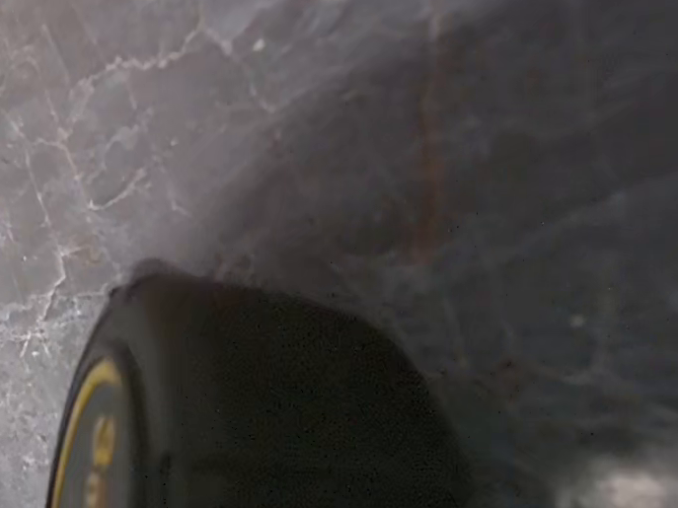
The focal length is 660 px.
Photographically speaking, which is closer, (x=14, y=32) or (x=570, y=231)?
(x=570, y=231)

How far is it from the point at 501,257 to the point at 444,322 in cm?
1.0

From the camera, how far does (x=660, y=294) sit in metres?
0.08

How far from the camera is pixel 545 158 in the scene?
0.08 metres

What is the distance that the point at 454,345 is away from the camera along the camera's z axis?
0.290 ft

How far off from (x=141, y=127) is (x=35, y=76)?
0.03 meters

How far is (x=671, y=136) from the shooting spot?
7.3 centimetres

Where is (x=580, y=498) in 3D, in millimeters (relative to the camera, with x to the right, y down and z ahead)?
(25, 26, 85)

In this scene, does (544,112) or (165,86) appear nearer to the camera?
(544,112)

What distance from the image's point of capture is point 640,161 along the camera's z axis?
75mm

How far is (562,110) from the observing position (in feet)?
0.25

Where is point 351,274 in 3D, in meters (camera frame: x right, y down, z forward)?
(0.001, 0.003, 0.093)

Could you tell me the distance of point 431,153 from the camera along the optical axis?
0.09m

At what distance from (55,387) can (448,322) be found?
9.4 cm

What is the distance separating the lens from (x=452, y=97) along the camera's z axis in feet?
0.27

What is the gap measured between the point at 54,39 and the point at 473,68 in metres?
0.07

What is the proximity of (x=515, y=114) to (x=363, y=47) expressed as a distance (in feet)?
0.06

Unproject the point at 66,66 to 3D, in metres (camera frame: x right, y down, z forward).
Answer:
(-0.049, -0.033, 0.114)

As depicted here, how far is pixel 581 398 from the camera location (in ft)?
0.27

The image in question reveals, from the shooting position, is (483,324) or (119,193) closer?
(483,324)
